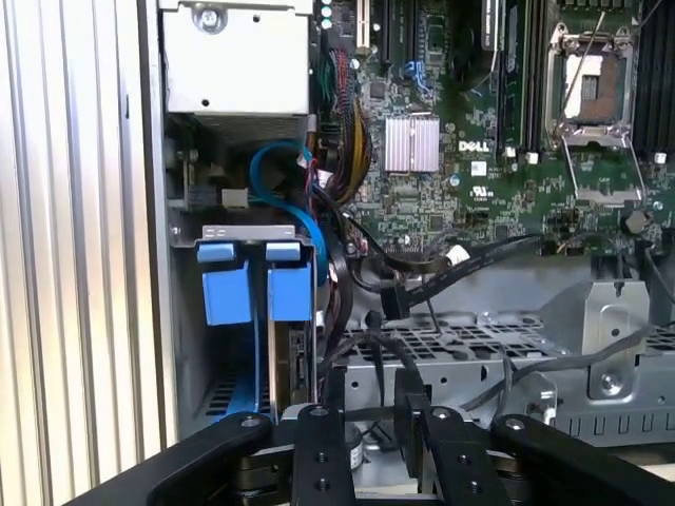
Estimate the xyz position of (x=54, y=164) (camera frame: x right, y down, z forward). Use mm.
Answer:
(-229, -75, 333)

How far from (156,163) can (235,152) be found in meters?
0.097

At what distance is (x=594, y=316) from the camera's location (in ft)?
0.937

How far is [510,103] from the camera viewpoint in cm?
32.6

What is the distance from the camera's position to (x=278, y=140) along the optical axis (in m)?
0.247

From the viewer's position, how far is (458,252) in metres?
0.349

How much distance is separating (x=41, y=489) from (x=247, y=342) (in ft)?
0.738

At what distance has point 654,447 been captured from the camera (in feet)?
1.000

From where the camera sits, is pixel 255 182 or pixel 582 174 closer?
pixel 255 182

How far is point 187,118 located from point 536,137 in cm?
27.3

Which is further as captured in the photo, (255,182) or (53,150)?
(53,150)

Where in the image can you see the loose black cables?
[388,299]

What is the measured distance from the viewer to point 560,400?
0.288 m

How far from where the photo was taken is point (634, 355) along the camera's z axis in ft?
0.953

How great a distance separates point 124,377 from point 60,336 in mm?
63

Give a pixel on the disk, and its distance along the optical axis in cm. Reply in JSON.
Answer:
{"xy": [290, 293], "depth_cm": 20.6}

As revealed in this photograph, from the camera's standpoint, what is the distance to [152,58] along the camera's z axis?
0.175 m

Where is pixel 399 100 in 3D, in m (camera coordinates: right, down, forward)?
(0.049, -0.125, 0.332)

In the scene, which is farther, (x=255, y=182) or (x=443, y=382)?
(x=443, y=382)
